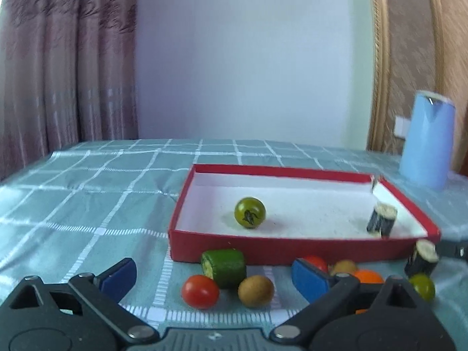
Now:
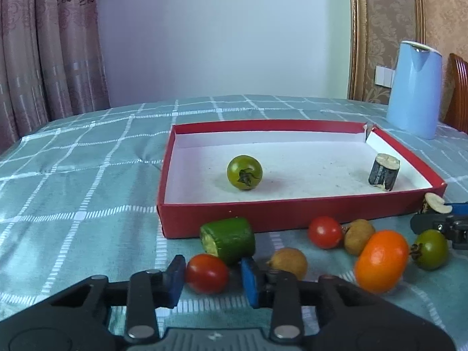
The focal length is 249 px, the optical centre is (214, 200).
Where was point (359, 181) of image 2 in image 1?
[357, 228]
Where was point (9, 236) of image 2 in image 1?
[32, 237]
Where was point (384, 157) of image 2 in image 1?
[383, 207]
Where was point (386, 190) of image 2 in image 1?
[380, 237]
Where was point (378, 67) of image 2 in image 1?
[398, 118]
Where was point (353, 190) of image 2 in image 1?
[348, 235]
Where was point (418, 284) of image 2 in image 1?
hidden
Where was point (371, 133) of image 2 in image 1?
[377, 184]
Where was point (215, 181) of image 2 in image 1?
[223, 217]
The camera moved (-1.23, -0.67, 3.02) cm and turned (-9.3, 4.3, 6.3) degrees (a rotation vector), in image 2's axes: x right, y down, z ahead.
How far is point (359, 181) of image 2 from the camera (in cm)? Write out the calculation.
Match in image 1: (357, 228)
Lens distortion: too large to triangulate
Depth ≈ 25.8 cm
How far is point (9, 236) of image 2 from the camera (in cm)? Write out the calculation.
Match in image 1: (32, 237)
Lens distortion: too large to triangulate
Depth ≈ 19.3 cm
